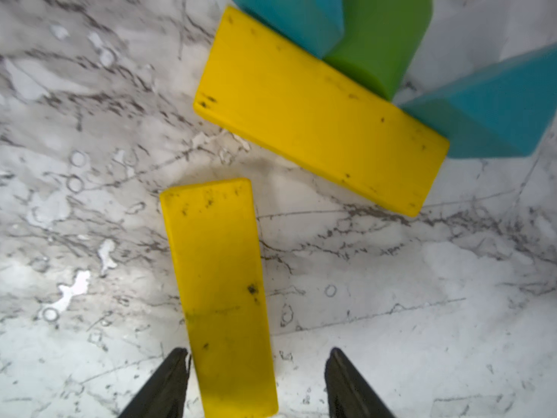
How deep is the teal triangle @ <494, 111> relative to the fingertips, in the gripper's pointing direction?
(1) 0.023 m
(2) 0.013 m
(1)
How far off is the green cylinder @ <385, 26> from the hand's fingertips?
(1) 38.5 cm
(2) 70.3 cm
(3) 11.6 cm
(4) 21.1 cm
(3)
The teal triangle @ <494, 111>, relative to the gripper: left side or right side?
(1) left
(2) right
(2)
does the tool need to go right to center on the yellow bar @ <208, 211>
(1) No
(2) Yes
(1)
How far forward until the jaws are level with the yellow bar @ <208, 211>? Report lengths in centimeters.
1.3 cm
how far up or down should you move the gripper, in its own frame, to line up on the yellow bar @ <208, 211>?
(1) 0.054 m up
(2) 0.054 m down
(1)
